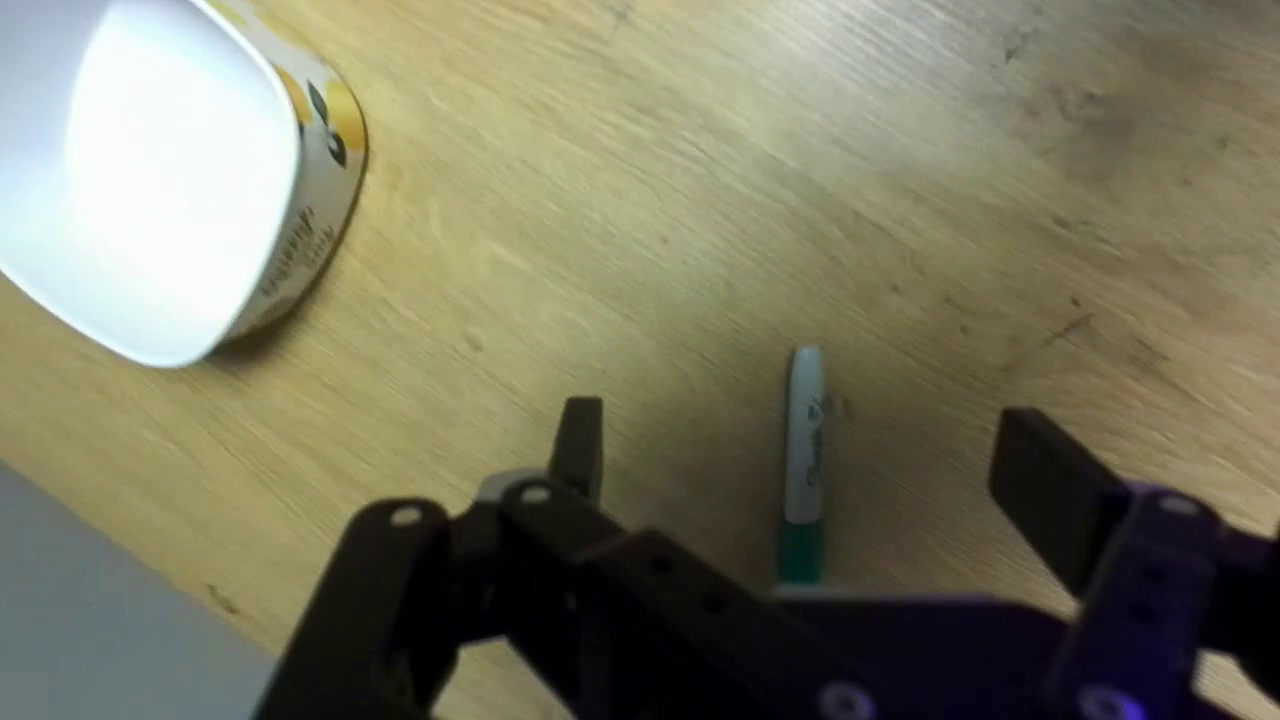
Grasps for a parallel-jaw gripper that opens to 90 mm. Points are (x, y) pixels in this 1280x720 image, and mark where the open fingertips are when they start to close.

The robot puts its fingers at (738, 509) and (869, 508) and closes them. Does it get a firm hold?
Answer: Yes

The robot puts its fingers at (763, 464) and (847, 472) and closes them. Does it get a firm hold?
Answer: Yes

